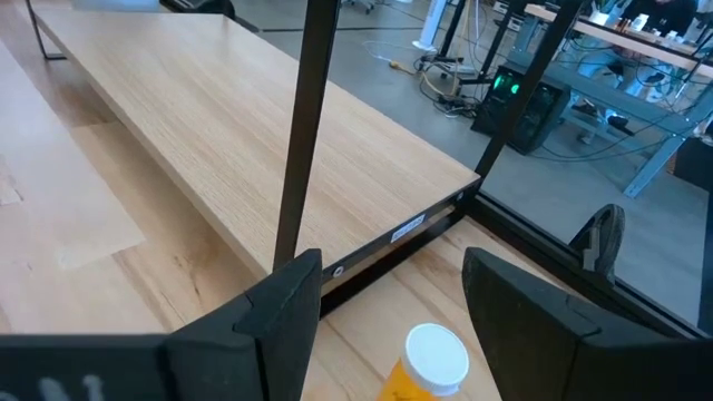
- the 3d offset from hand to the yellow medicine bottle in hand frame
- right 0.6 inches, down 2.2 inches, forward 0.5 inches
